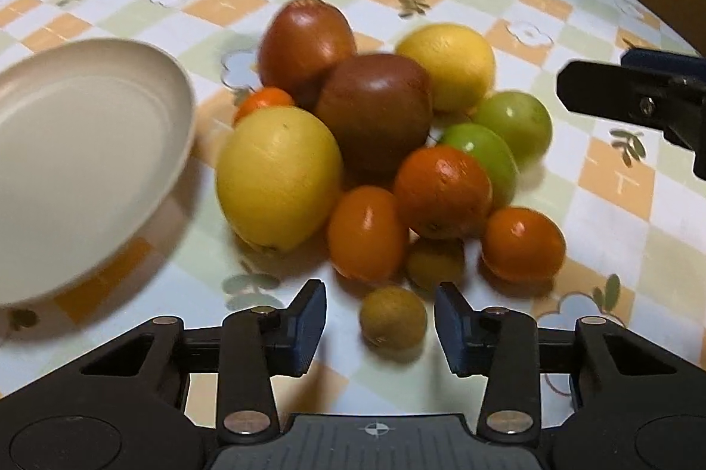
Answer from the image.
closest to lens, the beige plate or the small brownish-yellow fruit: The small brownish-yellow fruit.
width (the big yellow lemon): 54 mm.
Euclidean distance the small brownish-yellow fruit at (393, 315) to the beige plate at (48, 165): 211 mm.
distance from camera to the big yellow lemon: 173 mm.
